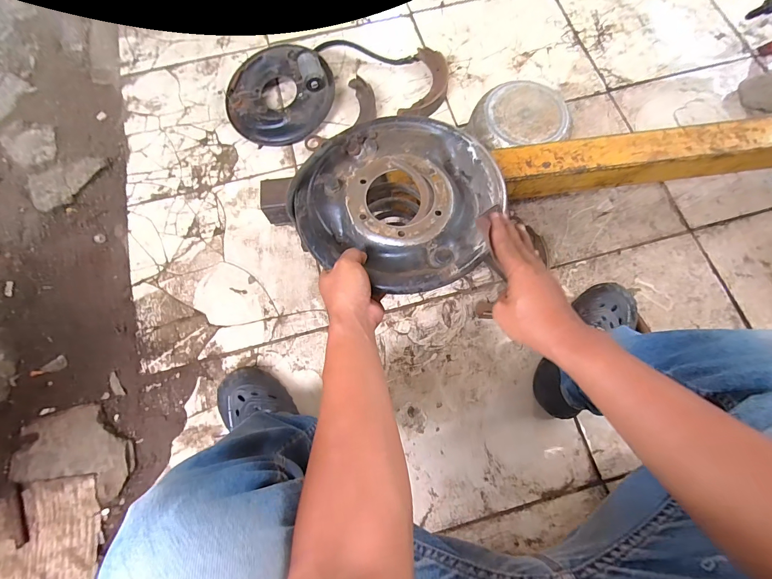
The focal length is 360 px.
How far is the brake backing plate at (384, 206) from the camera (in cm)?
46.9
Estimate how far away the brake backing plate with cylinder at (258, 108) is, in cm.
86.1
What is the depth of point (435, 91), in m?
0.873
